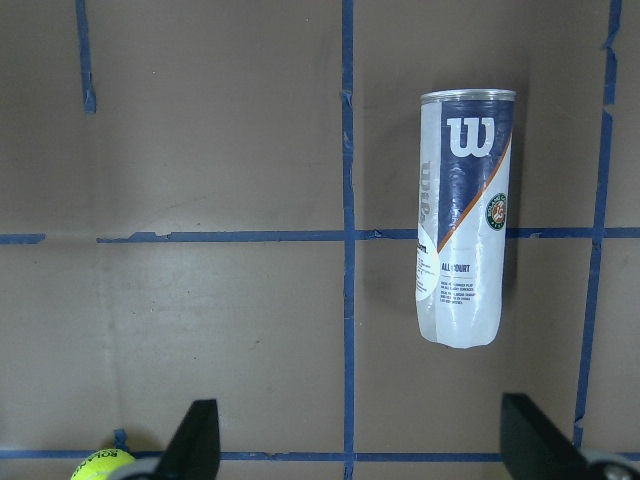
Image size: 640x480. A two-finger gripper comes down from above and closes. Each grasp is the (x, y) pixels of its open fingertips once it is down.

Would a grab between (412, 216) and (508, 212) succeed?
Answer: Yes

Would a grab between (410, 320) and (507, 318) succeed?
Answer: No

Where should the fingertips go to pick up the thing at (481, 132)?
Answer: [[406, 220], [511, 220]]

